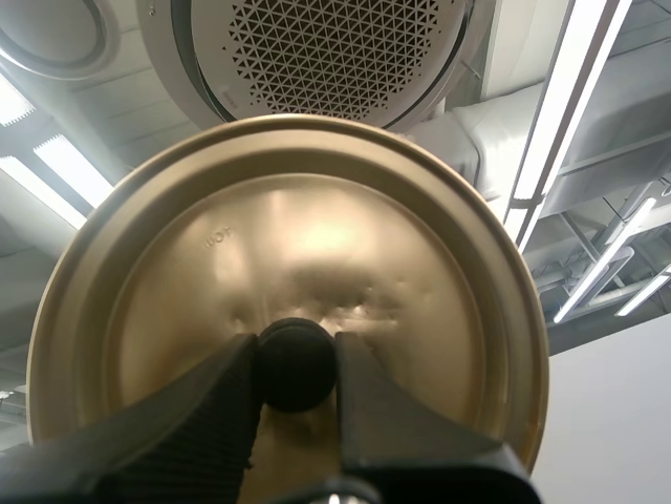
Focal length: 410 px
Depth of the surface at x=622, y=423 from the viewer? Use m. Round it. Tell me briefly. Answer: Approximately 0.4m.
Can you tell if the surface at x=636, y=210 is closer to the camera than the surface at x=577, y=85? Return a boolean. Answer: false
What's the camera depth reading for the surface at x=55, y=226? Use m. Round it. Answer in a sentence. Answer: That's 1.4m.
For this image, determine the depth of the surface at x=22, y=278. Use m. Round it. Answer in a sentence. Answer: The camera is 1.8m from the surface at x=22, y=278.
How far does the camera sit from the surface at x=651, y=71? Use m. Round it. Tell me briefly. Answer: 1.6m, roughly.
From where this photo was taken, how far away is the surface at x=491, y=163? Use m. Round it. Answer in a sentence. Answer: It's roughly 1.6m from the lens.
